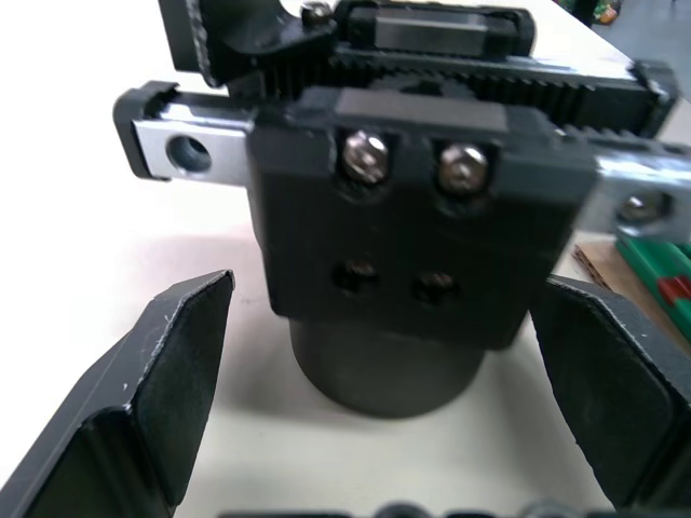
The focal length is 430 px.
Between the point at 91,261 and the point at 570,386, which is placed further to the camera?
the point at 91,261

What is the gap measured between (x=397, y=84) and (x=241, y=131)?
2.4cm

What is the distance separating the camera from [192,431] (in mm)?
73

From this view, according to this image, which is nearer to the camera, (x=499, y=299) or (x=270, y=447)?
(x=499, y=299)

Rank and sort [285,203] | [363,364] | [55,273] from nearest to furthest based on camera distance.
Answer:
[285,203] → [363,364] → [55,273]

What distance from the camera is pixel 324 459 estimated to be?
0.082m

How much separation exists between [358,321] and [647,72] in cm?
5.8

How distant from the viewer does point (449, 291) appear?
0.184 ft

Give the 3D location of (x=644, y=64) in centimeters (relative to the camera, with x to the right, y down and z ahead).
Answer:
(4.7, -2.9, 6.6)

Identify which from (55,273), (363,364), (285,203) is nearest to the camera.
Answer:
(285,203)

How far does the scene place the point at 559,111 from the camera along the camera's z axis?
67mm

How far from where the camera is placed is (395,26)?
7.0 cm

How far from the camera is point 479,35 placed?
0.069 m

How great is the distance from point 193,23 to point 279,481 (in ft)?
0.251

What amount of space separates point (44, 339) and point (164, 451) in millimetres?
58

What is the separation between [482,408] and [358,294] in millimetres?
51

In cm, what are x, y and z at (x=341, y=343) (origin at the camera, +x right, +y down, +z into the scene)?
(0.0, 1.7, 7.5)

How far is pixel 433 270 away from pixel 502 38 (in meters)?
0.043

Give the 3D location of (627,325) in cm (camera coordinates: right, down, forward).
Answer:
(4.6, 1.2, 6.8)

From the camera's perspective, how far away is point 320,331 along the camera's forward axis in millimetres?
76

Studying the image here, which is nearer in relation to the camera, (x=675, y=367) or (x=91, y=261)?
(x=675, y=367)

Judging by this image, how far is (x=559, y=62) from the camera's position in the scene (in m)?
0.069

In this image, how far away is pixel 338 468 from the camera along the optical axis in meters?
0.080
